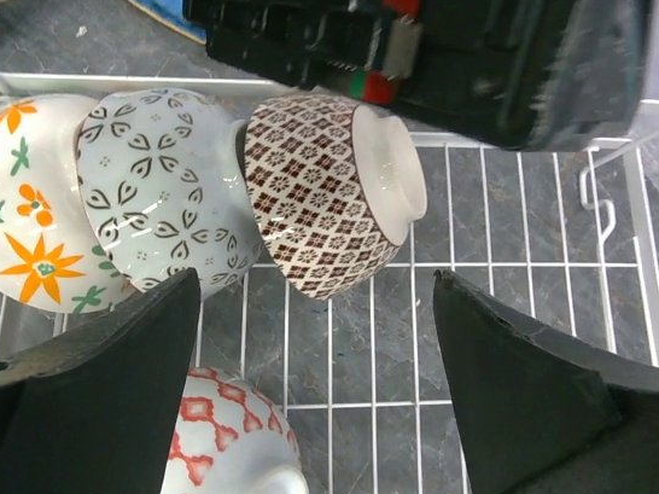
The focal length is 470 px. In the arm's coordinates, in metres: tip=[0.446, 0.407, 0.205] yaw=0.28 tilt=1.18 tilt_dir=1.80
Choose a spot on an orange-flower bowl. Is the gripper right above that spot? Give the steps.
Orange-flower bowl: at (7, 199)
Going straight down, the gripper lands at: (284, 329)
Offset right in the image ~ -0.125 m
Offset up in the image ~ 0.043 m
Image right, in the arm's axes = (cos(yaw), sin(yaw)) = (cos(0.28), sin(0.28)) = (0.961, 0.276)
Image up, in the arm's axes = (-sin(yaw), cos(yaw)) = (-0.276, 0.961)
Move = offset right * image right + offset up * image up = -0.125 * (0.961, 0.276) + 0.043 * (-0.276, 0.961) = (-0.132, 0.007) m
Goal = tip + move = (0.446, 0.407) + (-0.132, 0.007) = (0.314, 0.414) m
Distance to move = sqrt((-0.132)**2 + 0.007**2) = 0.132 m
Lined up (within 0.02 m)? 0.132 >= 0.02, so no
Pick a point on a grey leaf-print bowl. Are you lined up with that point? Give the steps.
Grey leaf-print bowl: at (158, 187)
Going straight down, the gripper lands at: (284, 329)
Offset right in the image ~ -0.061 m
Offset up in the image ~ 0.048 m
Image right, in the arm's axes = (cos(yaw), sin(yaw)) = (cos(0.28), sin(0.28)) = (0.961, 0.276)
Image up, in the arm's axes = (-sin(yaw), cos(yaw)) = (-0.276, 0.961)
Move = offset right * image right + offset up * image up = -0.061 * (0.961, 0.276) + 0.048 * (-0.276, 0.961) = (-0.072, 0.029) m
Goal = tip + move = (0.446, 0.407) + (-0.072, 0.029) = (0.374, 0.436) m
Distance to move = sqrt((-0.072)**2 + 0.029**2) = 0.078 m
Lined up (within 0.02 m)? 0.078 >= 0.02, so no
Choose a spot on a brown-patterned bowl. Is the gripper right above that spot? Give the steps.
Brown-patterned bowl: at (333, 187)
Going straight down, the gripper lands at: (284, 329)
Offset right in the image ~ 0.014 m
Offset up in the image ~ 0.052 m
Image right, in the arm's axes = (cos(yaw), sin(yaw)) = (cos(0.28), sin(0.28)) = (0.961, 0.276)
Image up, in the arm's axes = (-sin(yaw), cos(yaw)) = (-0.276, 0.961)
Move = offset right * image right + offset up * image up = 0.014 * (0.961, 0.276) + 0.052 * (-0.276, 0.961) = (-0.001, 0.054) m
Goal = tip + move = (0.446, 0.407) + (-0.001, 0.054) = (0.445, 0.461) m
Distance to move = sqrt((-0.001)**2 + 0.054**2) = 0.054 m
Lined up (within 0.02 m)? 0.054 >= 0.02, so no
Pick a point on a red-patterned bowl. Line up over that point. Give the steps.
Red-patterned bowl: at (231, 447)
Going straight down, the gripper lands at: (284, 329)
Offset right in the image ~ -0.028 m
Offset up in the image ~ -0.057 m
Image right, in the arm's axes = (cos(yaw), sin(yaw)) = (cos(0.28), sin(0.28)) = (0.961, 0.276)
Image up, in the arm's axes = (-sin(yaw), cos(yaw)) = (-0.276, 0.961)
Move = offset right * image right + offset up * image up = -0.028 * (0.961, 0.276) + (-0.057) * (-0.276, 0.961) = (-0.011, -0.063) m
Goal = tip + move = (0.446, 0.407) + (-0.011, -0.063) = (0.435, 0.344) m
Distance to move = sqrt((-0.011)**2 + (-0.063)**2) = 0.064 m
Already lined up (within 0.02 m)? 0.064 >= 0.02, so no
